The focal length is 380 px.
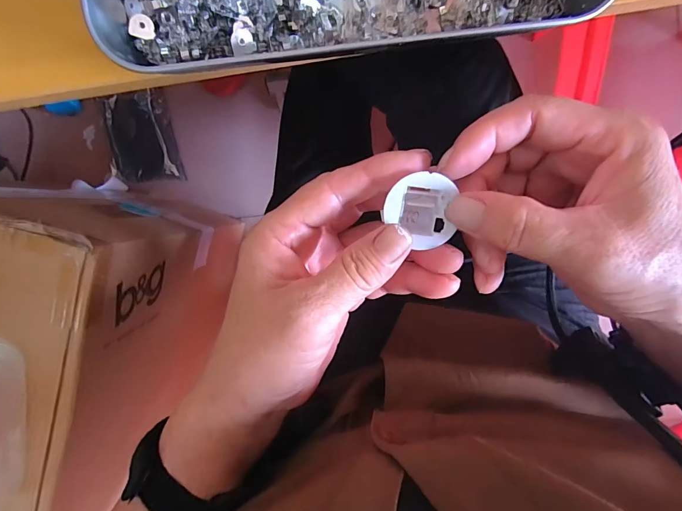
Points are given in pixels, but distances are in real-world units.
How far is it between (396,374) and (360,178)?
105mm

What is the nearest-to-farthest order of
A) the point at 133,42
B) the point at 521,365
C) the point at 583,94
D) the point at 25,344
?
the point at 133,42
the point at 521,365
the point at 25,344
the point at 583,94

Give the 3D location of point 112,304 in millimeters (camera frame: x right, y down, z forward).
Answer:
(-196, 42, 330)

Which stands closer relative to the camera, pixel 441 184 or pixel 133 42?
pixel 441 184

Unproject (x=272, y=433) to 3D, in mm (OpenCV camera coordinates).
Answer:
(-32, 84, 183)

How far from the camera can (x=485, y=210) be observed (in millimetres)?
147

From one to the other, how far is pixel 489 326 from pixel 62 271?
1.039 feet

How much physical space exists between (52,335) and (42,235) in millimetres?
79

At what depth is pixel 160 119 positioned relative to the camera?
2.286ft

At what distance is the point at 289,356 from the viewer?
14.8 cm

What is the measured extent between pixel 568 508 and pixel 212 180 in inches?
28.96

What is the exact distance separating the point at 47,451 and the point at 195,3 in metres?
0.35

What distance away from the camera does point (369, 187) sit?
0.532ft

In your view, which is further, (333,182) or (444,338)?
(444,338)

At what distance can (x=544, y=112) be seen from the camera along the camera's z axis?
0.475ft

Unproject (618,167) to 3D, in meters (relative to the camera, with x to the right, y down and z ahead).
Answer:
(0.103, -0.033, 0.139)

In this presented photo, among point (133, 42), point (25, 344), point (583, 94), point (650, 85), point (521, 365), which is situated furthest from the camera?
point (650, 85)

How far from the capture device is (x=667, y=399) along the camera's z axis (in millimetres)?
197

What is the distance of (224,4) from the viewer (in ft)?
0.65

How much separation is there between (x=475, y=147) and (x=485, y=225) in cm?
3.2

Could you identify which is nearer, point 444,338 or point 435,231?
point 435,231

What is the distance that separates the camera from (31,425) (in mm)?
309

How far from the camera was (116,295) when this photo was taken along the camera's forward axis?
332mm
